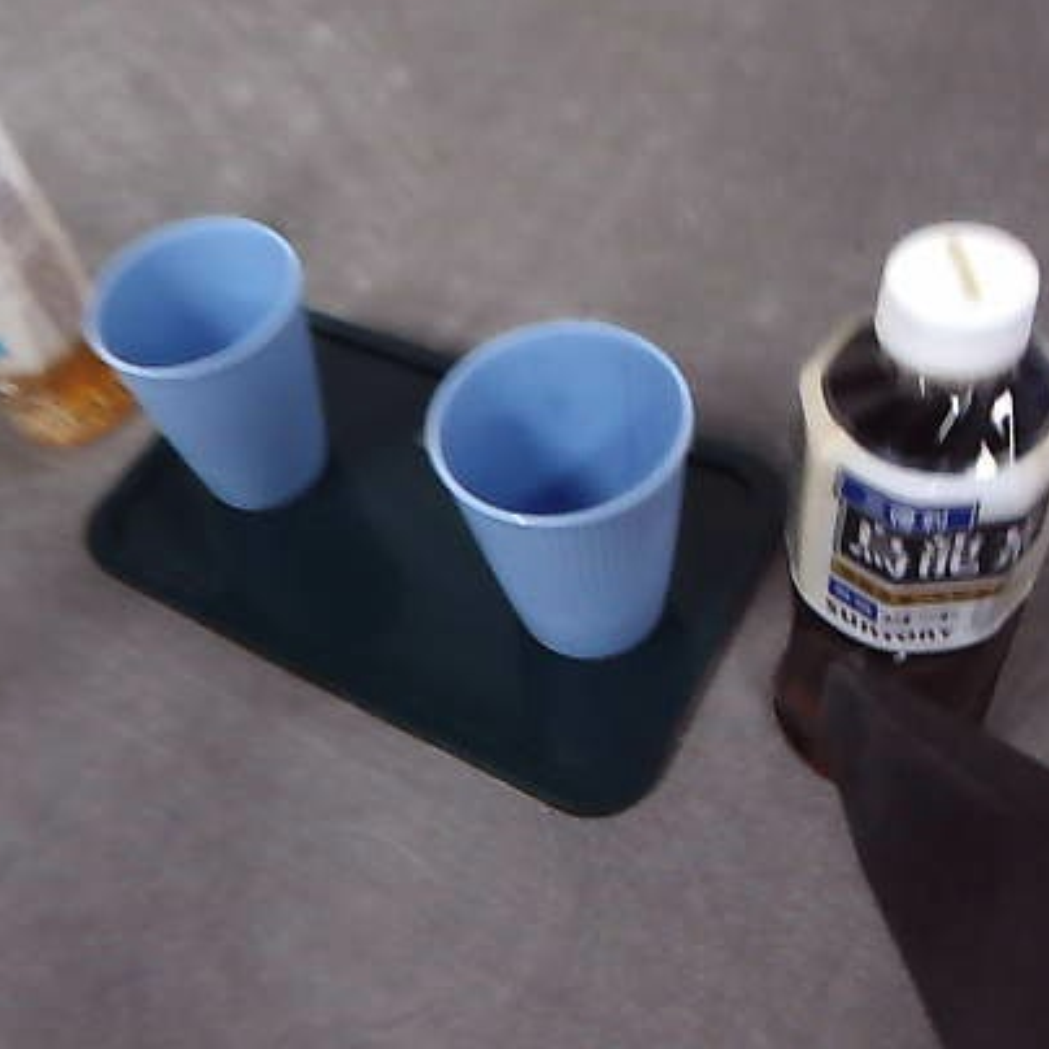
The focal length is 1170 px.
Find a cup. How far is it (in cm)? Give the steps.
Location: (559, 427)
Endpoints: (508, 333), (663, 607)
Apparent span = sqrt((663 - 508)^2 + (607 - 333)^2) = 315 px
Actual span ≈ 11.2 cm
Distance = focal length * actual span / apparent span = 1170 * 11.2 / 315 = 41.6 cm
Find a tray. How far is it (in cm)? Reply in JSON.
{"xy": [362, 588], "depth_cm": 46.8}
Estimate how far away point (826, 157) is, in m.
0.568
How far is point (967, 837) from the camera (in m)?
0.095
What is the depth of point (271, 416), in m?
0.458
